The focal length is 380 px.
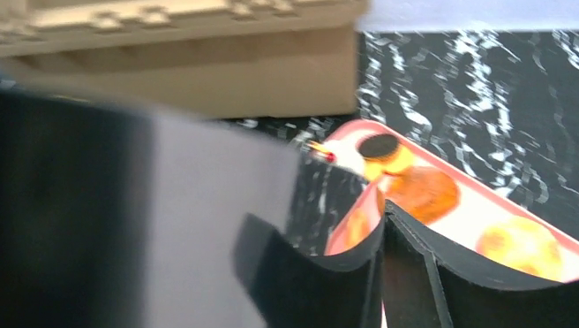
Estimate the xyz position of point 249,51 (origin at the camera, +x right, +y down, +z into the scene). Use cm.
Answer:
(-4.2, -11.7, 40.2)

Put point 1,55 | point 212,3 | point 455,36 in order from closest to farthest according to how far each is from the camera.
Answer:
1. point 212,3
2. point 1,55
3. point 455,36

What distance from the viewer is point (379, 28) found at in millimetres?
575

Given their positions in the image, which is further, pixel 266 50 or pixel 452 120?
pixel 452 120

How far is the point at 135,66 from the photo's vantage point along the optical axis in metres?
0.431

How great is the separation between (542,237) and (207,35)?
352 millimetres

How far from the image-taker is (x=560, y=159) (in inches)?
15.63

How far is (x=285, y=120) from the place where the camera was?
49.8cm

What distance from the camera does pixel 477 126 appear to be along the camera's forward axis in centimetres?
44.1

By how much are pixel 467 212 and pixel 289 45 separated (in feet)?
0.808

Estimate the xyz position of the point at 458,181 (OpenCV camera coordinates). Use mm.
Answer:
(180, 19, 398)

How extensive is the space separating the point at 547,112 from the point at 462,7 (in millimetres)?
199

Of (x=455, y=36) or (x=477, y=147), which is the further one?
(x=455, y=36)

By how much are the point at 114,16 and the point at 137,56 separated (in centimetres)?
5.5

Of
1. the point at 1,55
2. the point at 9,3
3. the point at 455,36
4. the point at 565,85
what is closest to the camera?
the point at 9,3

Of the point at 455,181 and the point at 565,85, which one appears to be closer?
the point at 455,181

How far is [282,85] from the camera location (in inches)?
17.33

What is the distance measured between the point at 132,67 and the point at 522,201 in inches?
17.33

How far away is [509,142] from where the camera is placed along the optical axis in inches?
16.54

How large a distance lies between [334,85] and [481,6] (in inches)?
10.89

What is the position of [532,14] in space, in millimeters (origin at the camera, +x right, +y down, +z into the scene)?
(345, -212, 520)

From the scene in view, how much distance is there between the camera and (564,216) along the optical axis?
0.361m

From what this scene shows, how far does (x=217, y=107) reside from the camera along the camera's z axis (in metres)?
0.488
